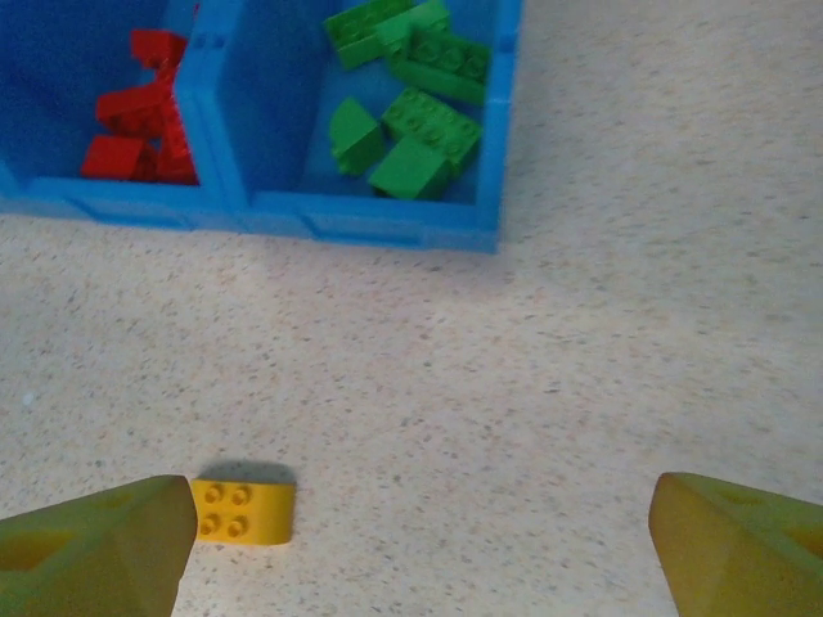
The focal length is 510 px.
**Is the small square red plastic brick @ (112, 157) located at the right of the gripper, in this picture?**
no

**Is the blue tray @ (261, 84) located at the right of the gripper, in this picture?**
no

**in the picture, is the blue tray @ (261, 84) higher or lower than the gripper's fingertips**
The blue tray @ (261, 84) is higher in the picture.

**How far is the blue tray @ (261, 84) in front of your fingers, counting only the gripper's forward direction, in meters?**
Close to 0.24 meters.

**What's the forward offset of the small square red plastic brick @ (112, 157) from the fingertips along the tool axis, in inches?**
Close to 11 inches.

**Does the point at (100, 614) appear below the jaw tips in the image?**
Yes.

